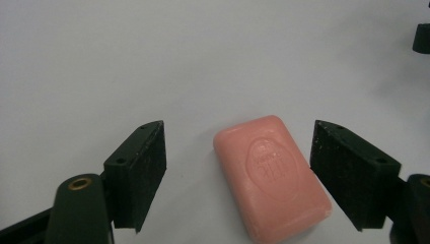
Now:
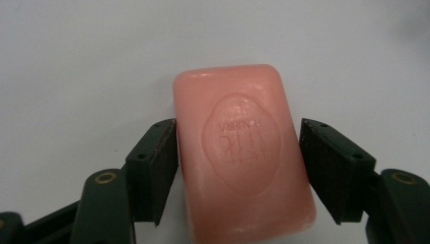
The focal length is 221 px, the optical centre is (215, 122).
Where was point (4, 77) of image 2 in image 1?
[103, 126]
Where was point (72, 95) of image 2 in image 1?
hidden
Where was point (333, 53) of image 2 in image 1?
[328, 106]
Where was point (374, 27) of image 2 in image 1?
[357, 88]
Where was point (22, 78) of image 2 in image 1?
[115, 126]
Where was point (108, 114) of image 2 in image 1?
[173, 150]
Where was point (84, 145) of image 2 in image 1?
hidden
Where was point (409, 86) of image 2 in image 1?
[387, 129]
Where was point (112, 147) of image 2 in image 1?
[176, 174]
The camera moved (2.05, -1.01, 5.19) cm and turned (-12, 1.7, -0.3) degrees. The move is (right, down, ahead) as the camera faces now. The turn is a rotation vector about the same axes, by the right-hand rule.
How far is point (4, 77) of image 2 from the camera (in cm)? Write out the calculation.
In image 1: (103, 126)
Lens distortion: small
With the camera's turn undone = (103, 126) rotated by (12, -1.7, 0.3) degrees = (92, 78)
Parallax in x = 92 - 4 = 88 px
Pixels from centre = 92 - 215 = -123 px
Depth = (focal length * move right - pixels from centre * move ahead) / parallax = (221 * 2.05 - (-123) * 5.19) / 88 = (453.05 - (-638.37)) / 88 = 1091.42 / 88 = 12.4 cm
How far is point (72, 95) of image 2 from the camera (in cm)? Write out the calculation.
In image 1: hidden, so can't triangulate
Estimated depth ~ 12.1 cm
